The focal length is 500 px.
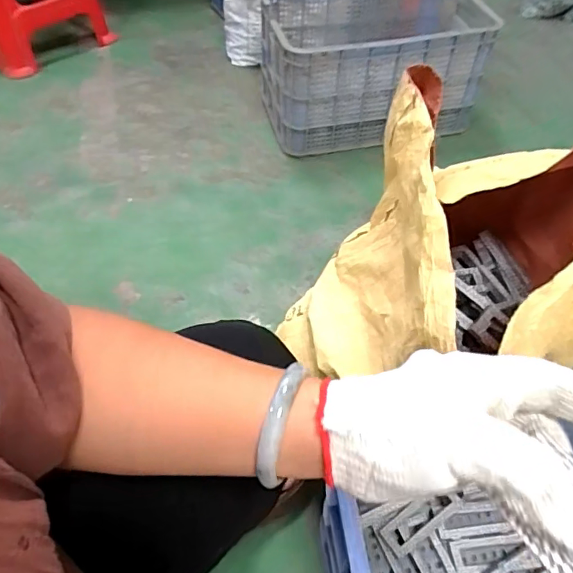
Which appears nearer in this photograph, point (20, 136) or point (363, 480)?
point (363, 480)

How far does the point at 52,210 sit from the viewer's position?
1.130m

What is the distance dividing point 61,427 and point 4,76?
1.669m

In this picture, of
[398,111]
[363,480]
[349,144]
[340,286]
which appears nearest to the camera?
[363,480]

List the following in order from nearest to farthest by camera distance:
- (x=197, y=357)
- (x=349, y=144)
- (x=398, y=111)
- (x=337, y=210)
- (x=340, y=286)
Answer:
(x=197, y=357), (x=398, y=111), (x=340, y=286), (x=337, y=210), (x=349, y=144)

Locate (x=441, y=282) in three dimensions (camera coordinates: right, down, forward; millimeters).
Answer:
(110, -3, 357)

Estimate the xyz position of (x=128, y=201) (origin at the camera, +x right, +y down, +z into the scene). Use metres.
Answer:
(-0.361, -0.195, 1.143)

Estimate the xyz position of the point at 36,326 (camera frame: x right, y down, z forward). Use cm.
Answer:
(-12.8, 2.0, 25.6)

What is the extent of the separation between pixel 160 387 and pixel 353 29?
1370 millimetres

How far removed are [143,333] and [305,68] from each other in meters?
0.937

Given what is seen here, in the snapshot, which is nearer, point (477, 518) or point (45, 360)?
point (45, 360)

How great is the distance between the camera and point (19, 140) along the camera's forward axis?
1294mm

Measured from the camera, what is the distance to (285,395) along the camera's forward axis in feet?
0.852

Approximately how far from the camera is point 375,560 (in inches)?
26.56

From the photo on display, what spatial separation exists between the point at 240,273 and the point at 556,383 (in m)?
0.785

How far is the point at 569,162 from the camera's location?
1.611 ft

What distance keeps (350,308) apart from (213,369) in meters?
0.330

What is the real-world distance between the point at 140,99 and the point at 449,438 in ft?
4.809

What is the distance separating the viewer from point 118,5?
6.134ft

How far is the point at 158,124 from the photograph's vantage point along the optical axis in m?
1.368

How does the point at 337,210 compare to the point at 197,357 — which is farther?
the point at 337,210

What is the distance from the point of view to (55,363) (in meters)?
0.254

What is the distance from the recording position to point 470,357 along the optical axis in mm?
259
